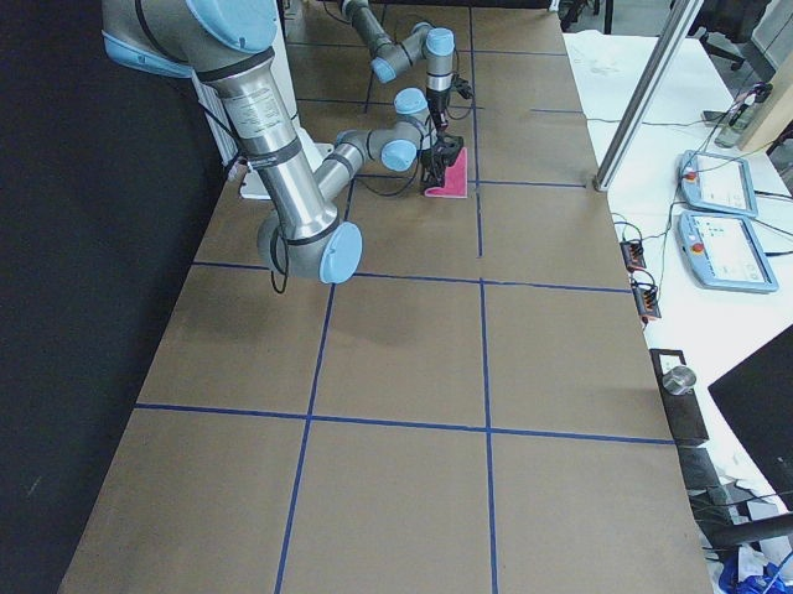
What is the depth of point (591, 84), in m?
1.974
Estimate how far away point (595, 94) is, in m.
1.932
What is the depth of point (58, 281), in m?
0.877
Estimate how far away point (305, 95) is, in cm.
173.3
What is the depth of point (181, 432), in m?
1.005
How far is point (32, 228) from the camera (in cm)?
79.7
